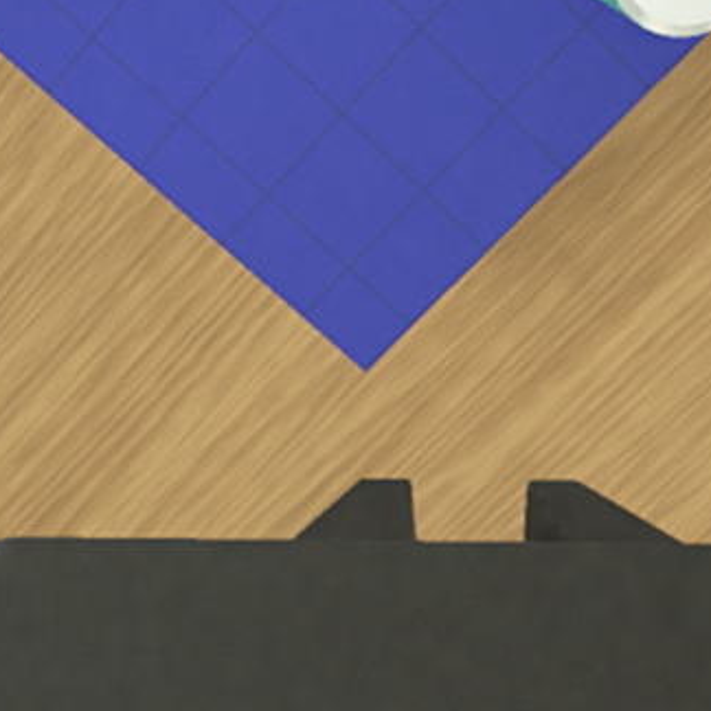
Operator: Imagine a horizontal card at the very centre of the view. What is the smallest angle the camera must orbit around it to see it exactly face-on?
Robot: ~21 deg
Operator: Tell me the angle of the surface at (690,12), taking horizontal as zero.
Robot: ~1 deg
